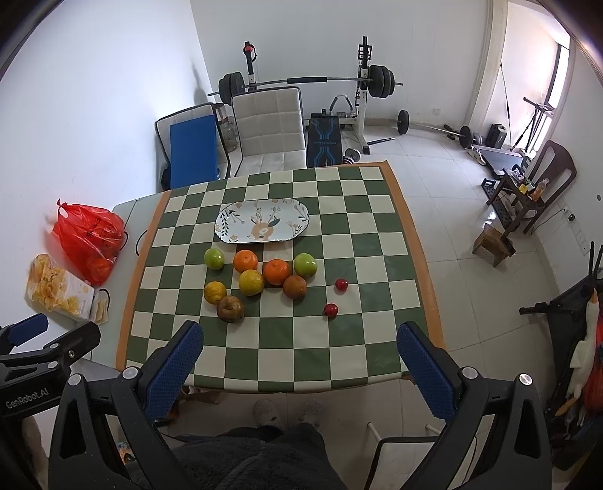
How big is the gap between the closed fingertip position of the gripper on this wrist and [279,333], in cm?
40.1

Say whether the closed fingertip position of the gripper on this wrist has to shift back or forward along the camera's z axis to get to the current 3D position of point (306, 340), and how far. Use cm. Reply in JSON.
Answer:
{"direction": "forward", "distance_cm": 36.2}

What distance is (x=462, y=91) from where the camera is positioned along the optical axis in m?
1.643

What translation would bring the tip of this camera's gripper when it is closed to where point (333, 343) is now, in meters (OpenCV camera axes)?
(0.074, 0.154, 0.355)

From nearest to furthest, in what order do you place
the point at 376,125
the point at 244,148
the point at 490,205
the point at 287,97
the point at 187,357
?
1. the point at 187,357
2. the point at 287,97
3. the point at 244,148
4. the point at 490,205
5. the point at 376,125

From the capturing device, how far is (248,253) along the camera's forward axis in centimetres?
56.6

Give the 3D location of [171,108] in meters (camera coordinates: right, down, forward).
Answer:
(-0.888, -1.029, 1.192)

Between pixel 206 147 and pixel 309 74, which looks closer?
pixel 206 147

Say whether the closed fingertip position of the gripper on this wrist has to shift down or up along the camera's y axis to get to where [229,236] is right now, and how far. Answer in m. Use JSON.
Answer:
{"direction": "up", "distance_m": 0.093}

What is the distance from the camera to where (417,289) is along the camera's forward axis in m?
0.530

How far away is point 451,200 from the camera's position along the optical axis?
1.626 m

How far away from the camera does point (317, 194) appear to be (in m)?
0.711

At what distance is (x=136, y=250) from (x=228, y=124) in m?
1.784

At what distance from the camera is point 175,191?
2.586ft

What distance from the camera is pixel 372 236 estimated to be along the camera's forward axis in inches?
24.33

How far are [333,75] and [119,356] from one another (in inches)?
97.47

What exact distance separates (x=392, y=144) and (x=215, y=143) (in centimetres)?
176.5

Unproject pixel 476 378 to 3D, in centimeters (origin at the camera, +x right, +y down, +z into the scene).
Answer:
(6.8, 4.7, 6.1)

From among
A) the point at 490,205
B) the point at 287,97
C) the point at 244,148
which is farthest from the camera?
the point at 490,205

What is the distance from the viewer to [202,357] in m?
0.478

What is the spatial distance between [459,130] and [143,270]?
3.386 meters

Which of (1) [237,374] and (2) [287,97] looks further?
(2) [287,97]

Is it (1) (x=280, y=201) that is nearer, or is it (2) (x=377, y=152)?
(1) (x=280, y=201)

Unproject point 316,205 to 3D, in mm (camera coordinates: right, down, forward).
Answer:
(52, -153, 687)

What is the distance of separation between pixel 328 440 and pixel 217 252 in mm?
1104

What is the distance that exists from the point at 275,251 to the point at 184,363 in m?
0.527

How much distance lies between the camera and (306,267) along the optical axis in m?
0.548
